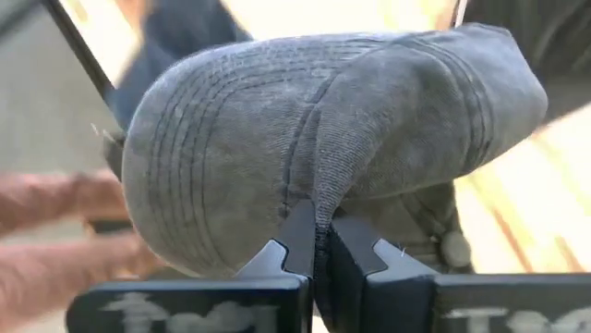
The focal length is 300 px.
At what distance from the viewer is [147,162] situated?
0.421 ft

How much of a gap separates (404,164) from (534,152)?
0.313m

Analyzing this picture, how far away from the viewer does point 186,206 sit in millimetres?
127

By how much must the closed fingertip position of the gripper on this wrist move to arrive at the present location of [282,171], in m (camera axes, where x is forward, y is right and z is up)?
(0.002, -0.015, 0.017)

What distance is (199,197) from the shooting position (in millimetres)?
125

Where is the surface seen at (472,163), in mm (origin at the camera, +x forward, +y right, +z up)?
(119, 71, 1)

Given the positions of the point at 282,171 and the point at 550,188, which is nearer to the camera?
the point at 282,171

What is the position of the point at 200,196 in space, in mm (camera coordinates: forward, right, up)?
(125, -39, -12)

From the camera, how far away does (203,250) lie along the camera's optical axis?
0.132m

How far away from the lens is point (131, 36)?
1.228 ft

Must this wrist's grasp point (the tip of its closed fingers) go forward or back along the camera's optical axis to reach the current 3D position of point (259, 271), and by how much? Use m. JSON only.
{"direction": "back", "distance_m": 0.049}

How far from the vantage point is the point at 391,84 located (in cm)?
10.5

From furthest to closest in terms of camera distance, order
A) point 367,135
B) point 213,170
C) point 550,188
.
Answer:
point 550,188 → point 213,170 → point 367,135

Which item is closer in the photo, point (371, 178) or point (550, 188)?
point (371, 178)

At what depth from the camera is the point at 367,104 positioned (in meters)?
0.102

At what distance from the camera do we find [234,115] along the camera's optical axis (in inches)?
4.69

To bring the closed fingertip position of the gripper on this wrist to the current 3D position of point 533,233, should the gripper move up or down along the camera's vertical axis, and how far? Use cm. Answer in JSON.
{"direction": "down", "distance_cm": 5.7}

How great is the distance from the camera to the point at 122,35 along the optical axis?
1.233 ft

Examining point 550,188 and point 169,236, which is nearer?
point 169,236

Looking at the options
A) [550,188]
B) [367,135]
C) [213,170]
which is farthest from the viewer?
[550,188]

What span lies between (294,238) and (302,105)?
5.3cm

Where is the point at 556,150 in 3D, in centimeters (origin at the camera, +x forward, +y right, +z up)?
(32.5, 28.6, 1.8)

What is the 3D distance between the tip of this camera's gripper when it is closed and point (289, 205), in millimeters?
14

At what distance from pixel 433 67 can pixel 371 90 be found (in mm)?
25

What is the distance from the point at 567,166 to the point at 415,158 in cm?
33.3

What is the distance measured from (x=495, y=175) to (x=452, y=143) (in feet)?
0.915
